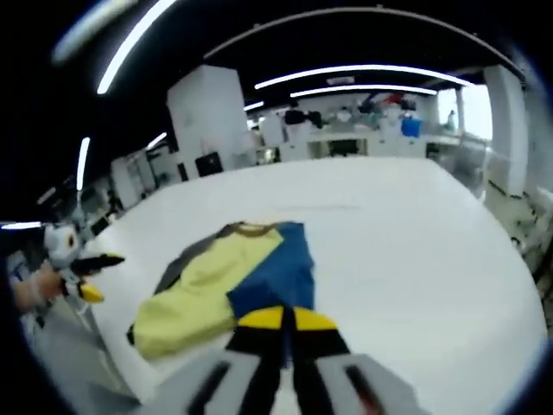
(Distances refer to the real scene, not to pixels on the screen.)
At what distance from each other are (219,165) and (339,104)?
16.582ft

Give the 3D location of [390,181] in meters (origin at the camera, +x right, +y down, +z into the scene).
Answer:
(0.384, -0.152, 0.563)

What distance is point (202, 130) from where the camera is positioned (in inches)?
98.42

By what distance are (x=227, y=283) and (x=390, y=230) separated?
1.128 feet

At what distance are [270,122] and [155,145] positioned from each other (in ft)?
15.530

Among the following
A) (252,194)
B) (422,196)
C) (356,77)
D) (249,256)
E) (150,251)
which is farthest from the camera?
(356,77)

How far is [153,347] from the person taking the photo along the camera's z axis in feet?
0.557

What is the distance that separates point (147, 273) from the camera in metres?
0.375

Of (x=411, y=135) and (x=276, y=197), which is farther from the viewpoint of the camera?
(x=411, y=135)

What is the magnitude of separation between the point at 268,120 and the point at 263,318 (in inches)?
104.21

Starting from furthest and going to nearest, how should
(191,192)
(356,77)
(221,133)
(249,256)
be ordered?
1. (356,77)
2. (221,133)
3. (191,192)
4. (249,256)

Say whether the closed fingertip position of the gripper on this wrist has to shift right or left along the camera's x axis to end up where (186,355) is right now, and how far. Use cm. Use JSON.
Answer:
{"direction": "left", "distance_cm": 15.5}

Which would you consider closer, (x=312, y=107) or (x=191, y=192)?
(x=191, y=192)

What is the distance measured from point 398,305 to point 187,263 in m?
0.406

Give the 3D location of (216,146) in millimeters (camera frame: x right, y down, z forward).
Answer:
(-1089, -1246, 2583)

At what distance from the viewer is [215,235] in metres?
0.463

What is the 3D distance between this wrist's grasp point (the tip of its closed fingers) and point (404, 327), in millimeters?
169

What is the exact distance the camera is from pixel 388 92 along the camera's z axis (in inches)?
176.37

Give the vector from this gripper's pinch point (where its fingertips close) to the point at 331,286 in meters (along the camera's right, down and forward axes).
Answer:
(0.061, 0.041, 0.136)

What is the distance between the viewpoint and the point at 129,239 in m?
0.623

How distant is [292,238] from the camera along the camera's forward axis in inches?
14.57

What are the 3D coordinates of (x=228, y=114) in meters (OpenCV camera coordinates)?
(-0.976, -1.917, 2.653)

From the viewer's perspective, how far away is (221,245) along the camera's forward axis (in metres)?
0.414

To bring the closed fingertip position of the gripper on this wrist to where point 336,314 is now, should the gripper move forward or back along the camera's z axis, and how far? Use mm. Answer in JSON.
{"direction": "forward", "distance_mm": 92}

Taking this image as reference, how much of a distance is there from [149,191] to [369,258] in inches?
250.93

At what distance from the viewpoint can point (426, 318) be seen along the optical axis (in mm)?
164

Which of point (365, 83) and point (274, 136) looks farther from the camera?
point (365, 83)
